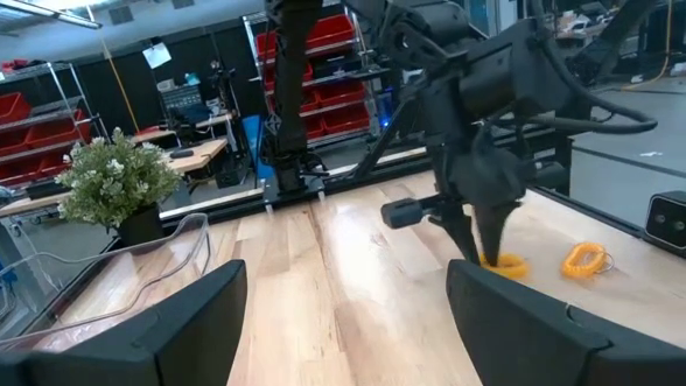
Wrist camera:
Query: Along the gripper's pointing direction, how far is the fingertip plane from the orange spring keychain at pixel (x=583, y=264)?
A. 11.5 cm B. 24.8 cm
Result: B
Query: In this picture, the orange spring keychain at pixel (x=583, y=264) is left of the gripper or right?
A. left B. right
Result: B
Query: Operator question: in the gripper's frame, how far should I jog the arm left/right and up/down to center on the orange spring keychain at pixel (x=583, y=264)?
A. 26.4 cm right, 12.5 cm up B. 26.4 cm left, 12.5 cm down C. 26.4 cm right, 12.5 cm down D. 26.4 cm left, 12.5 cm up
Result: C
